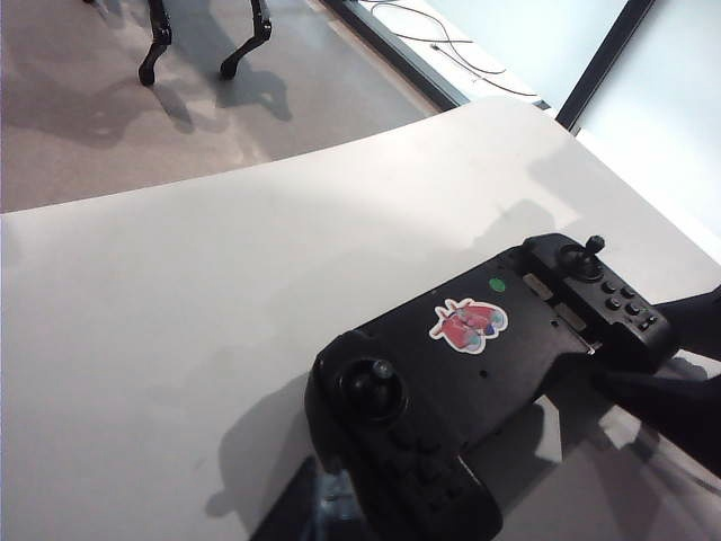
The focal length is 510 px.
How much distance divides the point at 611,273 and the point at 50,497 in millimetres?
332

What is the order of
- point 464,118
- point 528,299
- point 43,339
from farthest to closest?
point 464,118 > point 528,299 > point 43,339

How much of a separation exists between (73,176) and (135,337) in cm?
120.2

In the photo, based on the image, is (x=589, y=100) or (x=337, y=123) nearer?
(x=589, y=100)

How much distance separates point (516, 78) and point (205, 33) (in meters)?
1.103

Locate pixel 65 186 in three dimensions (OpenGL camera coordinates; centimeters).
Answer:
(-73.4, 20.7, -124.2)

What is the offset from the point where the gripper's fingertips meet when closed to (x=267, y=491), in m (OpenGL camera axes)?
(-0.038, -0.064, -0.143)

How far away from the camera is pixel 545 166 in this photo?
0.486 meters

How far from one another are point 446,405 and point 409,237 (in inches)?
5.93

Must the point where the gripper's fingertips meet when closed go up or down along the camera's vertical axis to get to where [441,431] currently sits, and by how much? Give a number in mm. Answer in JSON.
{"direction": "down", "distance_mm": 36}

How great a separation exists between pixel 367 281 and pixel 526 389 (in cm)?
12.0

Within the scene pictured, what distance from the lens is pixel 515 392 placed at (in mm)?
276

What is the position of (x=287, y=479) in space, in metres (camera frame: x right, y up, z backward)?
(-0.039, -0.099, -0.244)

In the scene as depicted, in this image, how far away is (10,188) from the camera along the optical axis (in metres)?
1.197

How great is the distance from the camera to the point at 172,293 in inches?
11.46

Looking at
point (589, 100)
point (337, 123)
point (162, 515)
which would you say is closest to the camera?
point (162, 515)

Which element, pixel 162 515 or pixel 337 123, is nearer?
pixel 162 515

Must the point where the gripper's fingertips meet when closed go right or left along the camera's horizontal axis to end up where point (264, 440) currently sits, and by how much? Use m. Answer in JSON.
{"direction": "left", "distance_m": 0.043}

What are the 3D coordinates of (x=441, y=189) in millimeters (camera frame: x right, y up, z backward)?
(59, 68, -421)

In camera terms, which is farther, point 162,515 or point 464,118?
point 464,118

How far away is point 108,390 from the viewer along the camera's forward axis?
0.813 feet

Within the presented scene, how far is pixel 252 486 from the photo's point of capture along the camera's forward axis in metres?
0.238

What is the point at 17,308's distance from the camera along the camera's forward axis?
0.855 ft

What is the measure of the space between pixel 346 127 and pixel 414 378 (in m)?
1.534

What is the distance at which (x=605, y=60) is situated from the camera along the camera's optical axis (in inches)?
49.38

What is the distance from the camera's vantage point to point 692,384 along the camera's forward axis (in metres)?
0.269

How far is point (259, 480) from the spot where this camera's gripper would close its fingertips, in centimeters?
16.3
